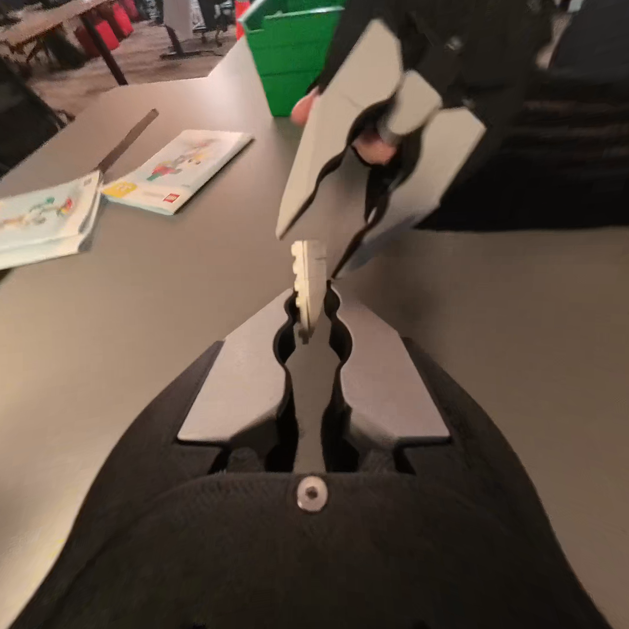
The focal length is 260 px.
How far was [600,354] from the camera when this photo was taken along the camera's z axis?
16.8 centimetres

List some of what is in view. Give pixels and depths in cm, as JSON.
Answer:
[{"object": "small white studded plate", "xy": [309, 269], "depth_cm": 11.7}, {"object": "black strip", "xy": [129, 139], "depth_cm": 41.3}, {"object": "grey table", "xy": [153, 306], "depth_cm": 23.2}, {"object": "green bin", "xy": [293, 61], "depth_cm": 32.8}]

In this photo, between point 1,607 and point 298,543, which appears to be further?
point 1,607

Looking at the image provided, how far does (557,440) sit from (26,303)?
0.432 meters

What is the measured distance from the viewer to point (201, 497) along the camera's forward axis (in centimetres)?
4.9

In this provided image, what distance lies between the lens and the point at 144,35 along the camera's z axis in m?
4.146

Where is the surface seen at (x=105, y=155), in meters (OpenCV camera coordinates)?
(-0.313, -0.239, 0.396)

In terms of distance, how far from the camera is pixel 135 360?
0.206 metres

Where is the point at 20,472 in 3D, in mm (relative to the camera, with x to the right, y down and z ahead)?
(-190, 102, 170)

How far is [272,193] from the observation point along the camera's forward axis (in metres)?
0.299

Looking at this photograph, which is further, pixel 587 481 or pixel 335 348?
pixel 587 481

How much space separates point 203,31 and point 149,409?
5.479 meters

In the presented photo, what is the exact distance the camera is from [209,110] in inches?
17.18

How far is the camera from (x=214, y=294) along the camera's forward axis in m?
0.232

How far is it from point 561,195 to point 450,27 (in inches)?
6.61

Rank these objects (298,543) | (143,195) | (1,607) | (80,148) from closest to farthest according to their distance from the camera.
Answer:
(298,543), (1,607), (143,195), (80,148)

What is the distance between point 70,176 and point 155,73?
4105mm

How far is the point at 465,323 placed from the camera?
190 mm
